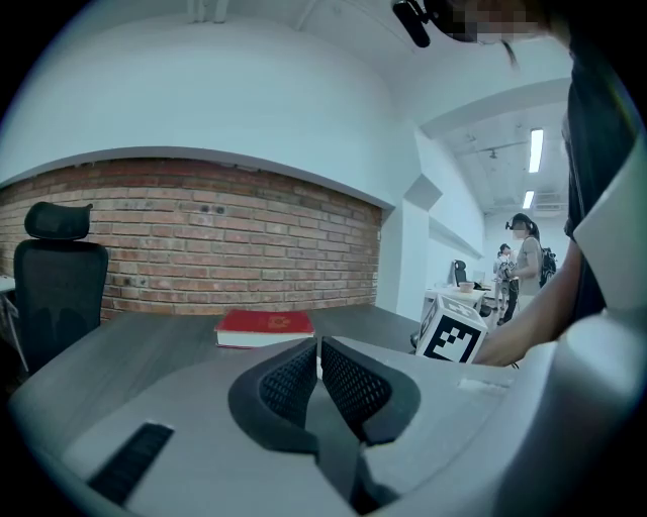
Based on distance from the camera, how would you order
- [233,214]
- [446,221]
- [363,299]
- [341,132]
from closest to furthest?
[233,214] < [341,132] < [363,299] < [446,221]

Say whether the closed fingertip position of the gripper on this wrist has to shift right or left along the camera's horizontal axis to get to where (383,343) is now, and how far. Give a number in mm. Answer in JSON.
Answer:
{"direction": "right", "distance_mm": 196}

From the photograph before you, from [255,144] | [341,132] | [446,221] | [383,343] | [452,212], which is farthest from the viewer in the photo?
[452,212]

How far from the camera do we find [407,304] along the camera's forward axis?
1057 millimetres

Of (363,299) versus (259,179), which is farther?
(363,299)

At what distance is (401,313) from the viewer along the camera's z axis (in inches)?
40.65

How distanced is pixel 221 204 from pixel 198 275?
1.175 ft

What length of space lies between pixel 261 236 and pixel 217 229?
0.708ft

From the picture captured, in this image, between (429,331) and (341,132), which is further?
(341,132)

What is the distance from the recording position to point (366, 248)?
1100mm

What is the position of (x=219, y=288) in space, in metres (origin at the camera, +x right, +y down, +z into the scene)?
(-0.494, 0.140, 0.658)

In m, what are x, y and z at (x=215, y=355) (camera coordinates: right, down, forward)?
(-0.274, 0.250, 0.310)

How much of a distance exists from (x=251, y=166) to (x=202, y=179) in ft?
0.828

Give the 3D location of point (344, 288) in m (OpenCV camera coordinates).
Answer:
(0.150, 0.194, 1.010)

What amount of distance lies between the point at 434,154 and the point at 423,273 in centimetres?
103.5

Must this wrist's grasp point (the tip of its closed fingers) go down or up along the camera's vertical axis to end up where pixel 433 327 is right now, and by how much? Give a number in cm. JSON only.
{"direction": "down", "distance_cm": 2.4}

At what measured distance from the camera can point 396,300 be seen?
1014 millimetres

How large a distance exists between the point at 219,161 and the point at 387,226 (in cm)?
115.0

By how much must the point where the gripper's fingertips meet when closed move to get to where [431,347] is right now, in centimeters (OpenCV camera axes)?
(11.7, 4.8, 2.8)

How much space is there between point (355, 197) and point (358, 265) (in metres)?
0.465

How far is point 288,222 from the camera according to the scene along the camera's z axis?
2.664 ft

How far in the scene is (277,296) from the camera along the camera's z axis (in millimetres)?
798

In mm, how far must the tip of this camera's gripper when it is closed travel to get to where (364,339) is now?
449

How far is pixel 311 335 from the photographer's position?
1.397ft

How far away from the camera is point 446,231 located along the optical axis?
5.243 ft

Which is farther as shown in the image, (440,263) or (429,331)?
(440,263)

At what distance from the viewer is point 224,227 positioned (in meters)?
0.659
